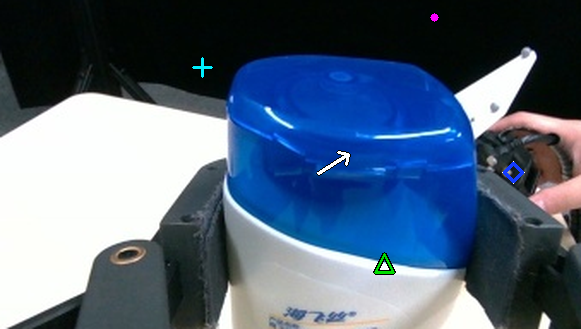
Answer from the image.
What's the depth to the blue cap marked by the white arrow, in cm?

around 6.3 cm

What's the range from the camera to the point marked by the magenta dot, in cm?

around 79.4 cm

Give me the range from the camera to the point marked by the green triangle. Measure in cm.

around 7.1 cm

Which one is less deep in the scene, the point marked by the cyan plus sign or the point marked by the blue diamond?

the point marked by the blue diamond

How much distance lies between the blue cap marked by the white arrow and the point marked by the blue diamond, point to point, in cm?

around 26.1 cm

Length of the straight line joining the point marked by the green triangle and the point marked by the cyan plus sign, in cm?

around 124.2 cm

